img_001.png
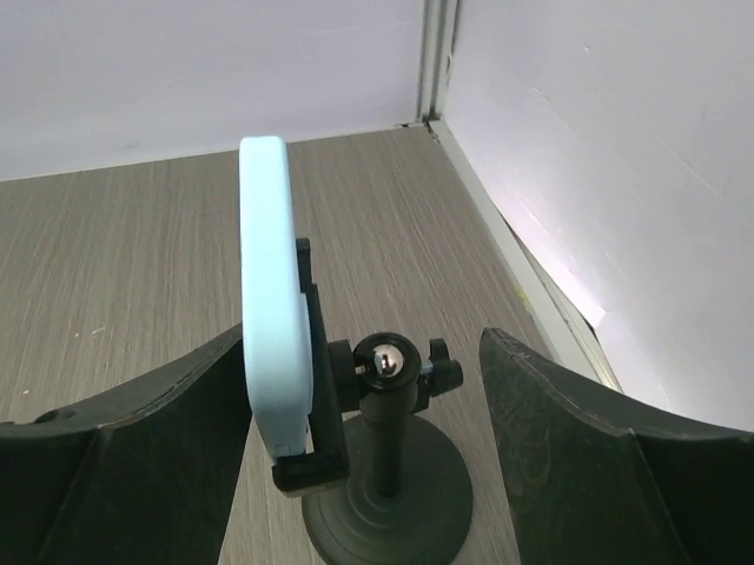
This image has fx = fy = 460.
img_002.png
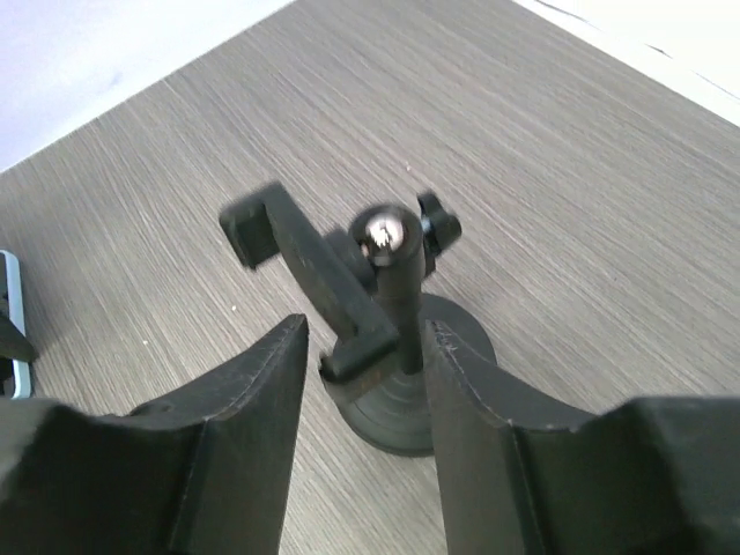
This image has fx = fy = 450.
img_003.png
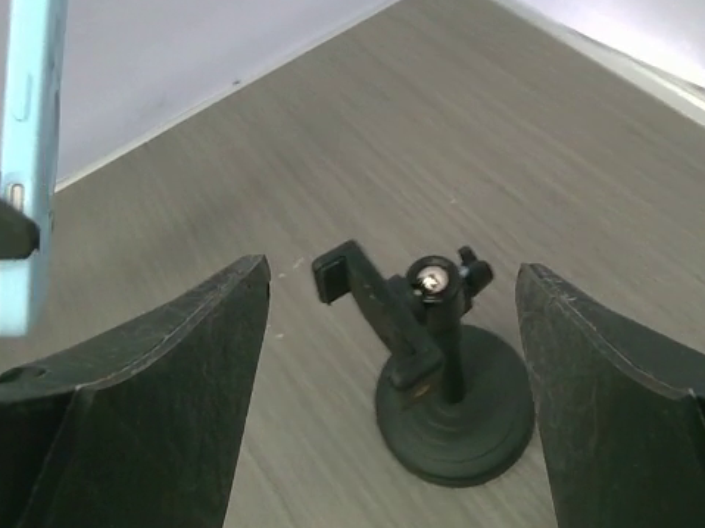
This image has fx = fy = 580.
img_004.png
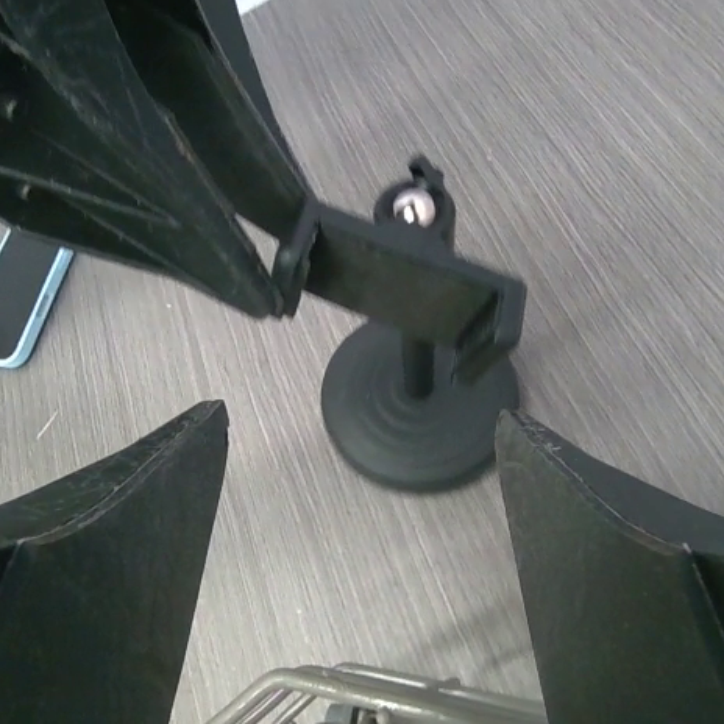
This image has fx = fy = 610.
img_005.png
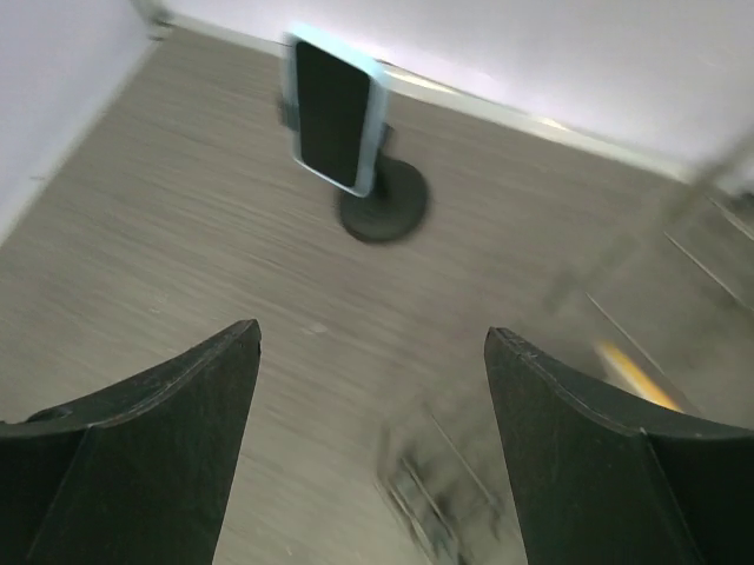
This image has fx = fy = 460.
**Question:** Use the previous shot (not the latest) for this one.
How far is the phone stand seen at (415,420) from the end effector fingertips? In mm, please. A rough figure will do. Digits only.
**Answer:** 204

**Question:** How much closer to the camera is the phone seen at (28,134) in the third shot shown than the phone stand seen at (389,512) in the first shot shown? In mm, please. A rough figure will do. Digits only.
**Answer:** 91

